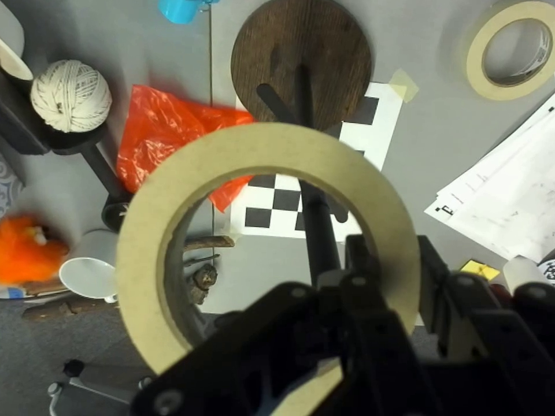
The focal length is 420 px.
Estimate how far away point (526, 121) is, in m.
0.59
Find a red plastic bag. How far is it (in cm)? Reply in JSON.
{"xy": [170, 122], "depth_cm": 53.7}
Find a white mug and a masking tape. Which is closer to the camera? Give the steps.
White mug: at (88, 269), depth ≈ 65.1 cm
Masking tape: at (520, 84), depth ≈ 52.8 cm
Depths: 52.8 < 65.1
Closer: masking tape
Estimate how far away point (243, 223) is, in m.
0.69
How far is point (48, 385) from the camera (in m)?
2.32
